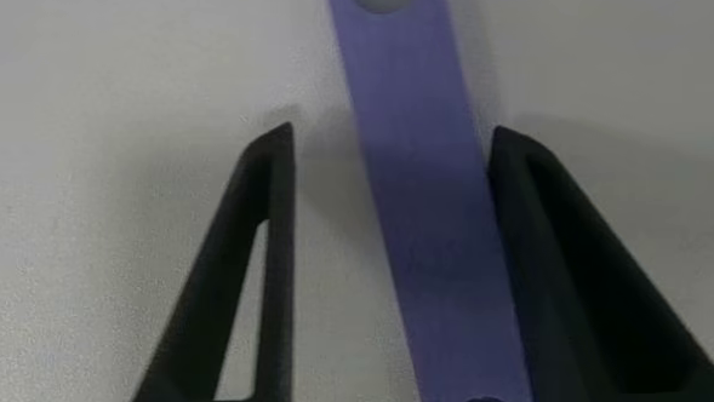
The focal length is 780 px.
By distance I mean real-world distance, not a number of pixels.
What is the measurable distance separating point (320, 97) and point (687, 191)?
2.45 inches

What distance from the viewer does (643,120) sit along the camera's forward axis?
12.8 cm

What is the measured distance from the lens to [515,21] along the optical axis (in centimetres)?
12.9

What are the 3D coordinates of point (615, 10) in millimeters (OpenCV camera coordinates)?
(42, -31, 128)

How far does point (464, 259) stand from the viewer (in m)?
0.119

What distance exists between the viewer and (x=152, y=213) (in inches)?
5.24

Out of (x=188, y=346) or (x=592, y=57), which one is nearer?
(x=188, y=346)

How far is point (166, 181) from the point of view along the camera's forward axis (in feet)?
0.436

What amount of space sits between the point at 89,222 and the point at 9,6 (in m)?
0.040

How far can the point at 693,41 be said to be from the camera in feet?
0.418

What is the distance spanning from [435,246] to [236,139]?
38 mm

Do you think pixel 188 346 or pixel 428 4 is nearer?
pixel 188 346

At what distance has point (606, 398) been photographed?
0.078 metres

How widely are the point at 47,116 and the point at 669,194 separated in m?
0.105

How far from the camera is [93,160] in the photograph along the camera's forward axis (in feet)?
0.437

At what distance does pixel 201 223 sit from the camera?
0.436ft

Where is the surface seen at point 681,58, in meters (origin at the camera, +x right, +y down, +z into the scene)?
(0.053, -0.023, 0.128)

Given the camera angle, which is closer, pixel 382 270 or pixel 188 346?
pixel 188 346

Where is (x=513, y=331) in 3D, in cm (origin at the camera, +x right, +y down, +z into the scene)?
(2.3, 2.0, 11.9)

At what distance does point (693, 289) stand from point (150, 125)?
3.72 inches

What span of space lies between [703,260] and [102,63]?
0.106m
